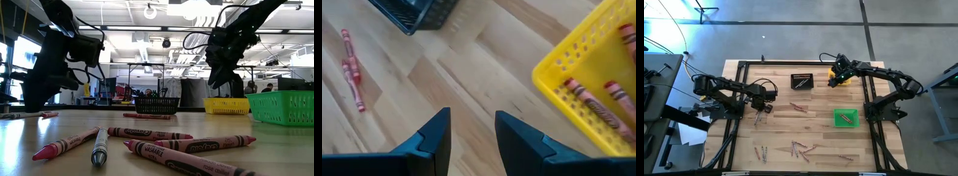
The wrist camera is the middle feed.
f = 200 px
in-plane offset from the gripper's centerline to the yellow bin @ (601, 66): Right by 103 mm and up by 14 mm.
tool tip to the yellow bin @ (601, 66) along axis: 56 mm.
